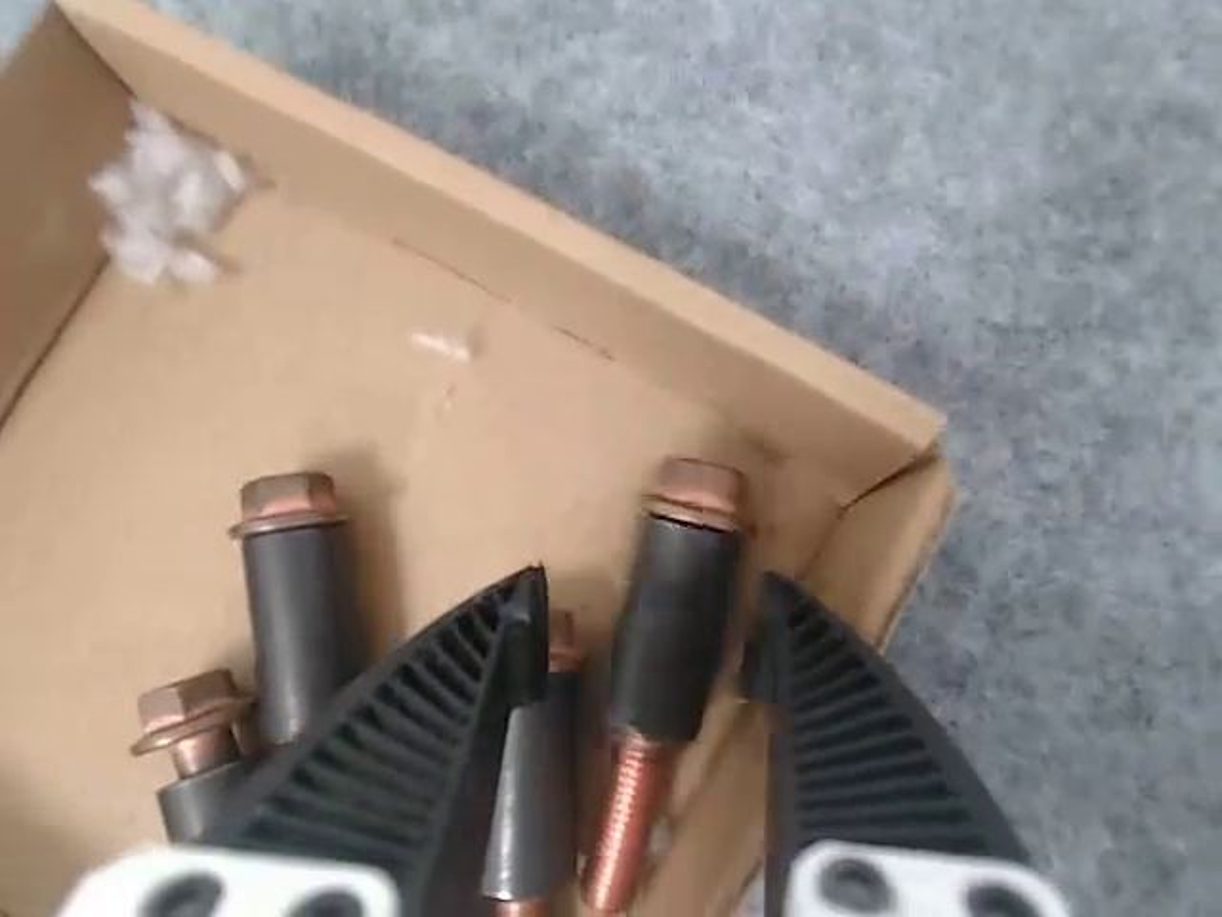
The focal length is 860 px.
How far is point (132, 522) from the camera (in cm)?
16.6
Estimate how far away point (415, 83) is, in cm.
18.4
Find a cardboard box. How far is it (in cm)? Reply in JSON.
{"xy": [149, 396], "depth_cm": 17.0}
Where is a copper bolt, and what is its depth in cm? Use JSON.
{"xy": [188, 717], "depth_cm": 14.2}
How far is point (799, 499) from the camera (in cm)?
15.7
